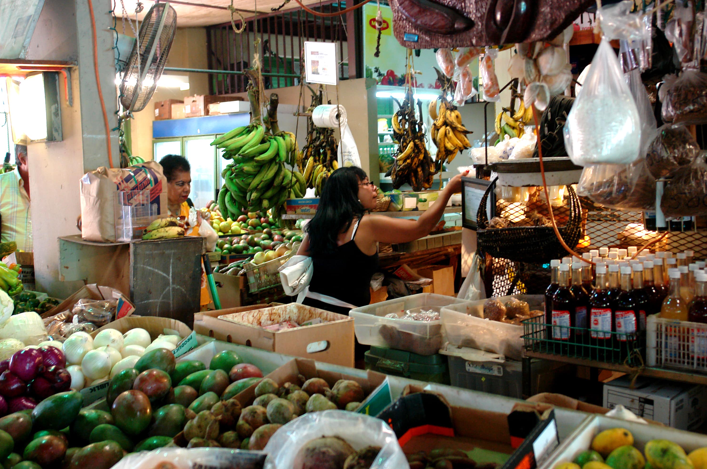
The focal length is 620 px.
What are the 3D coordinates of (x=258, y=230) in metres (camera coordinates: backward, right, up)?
(-6.19, -0.95, 0.04)

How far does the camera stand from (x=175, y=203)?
14.8ft

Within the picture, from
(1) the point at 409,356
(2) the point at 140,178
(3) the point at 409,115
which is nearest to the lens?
(1) the point at 409,356

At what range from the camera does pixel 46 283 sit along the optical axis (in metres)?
4.08

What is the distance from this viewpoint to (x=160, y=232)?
3.54 m

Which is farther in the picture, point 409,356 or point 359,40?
point 359,40

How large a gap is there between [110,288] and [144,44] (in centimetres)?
150

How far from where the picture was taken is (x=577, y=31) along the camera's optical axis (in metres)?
3.45

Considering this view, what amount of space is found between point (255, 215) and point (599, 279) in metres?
4.76

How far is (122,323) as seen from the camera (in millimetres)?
2907

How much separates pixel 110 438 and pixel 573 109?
1560 mm

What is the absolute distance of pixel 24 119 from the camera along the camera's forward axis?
159 inches

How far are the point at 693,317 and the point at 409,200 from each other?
327 cm

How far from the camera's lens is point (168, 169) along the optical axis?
4505 millimetres

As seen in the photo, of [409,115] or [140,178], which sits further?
[409,115]

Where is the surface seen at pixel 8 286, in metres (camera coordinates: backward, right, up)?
(-3.66, -2.05, -0.31)

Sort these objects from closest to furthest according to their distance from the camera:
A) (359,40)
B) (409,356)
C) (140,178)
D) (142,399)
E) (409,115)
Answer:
(142,399) → (409,356) → (140,178) → (409,115) → (359,40)

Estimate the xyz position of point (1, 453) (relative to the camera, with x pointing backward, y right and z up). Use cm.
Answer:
(-165, -93, -58)

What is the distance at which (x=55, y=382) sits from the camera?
208cm

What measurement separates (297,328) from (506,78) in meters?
4.73

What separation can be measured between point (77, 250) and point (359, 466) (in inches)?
114

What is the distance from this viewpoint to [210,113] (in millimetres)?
8466

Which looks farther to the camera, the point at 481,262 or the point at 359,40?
the point at 359,40
